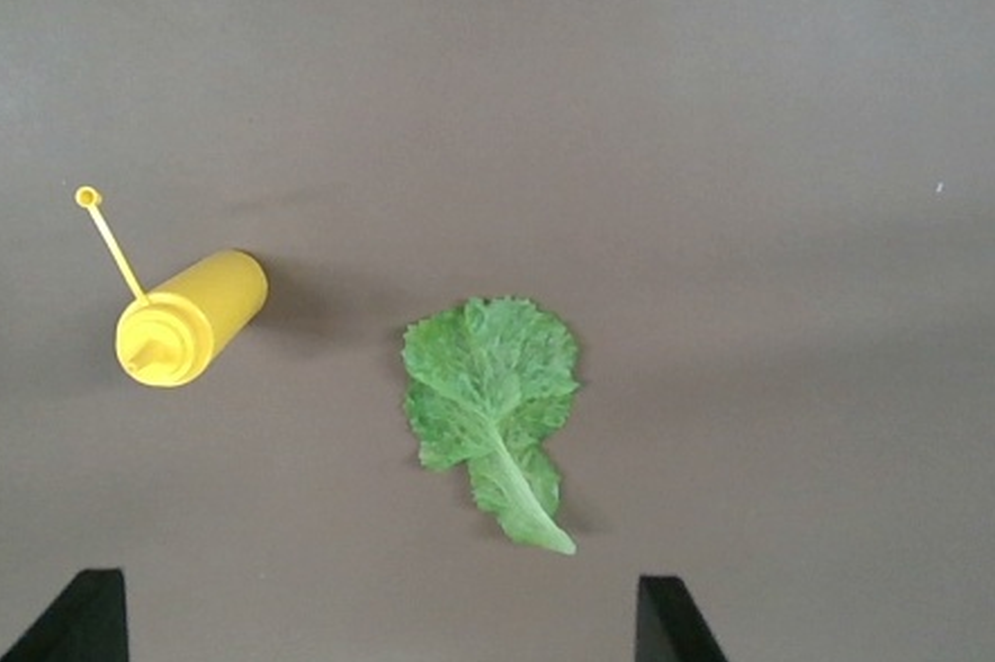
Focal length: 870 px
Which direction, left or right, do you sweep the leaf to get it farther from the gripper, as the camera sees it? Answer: Right.
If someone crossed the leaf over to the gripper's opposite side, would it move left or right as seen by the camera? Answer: Left.
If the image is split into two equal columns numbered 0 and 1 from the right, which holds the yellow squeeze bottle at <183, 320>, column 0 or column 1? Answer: Column 1.
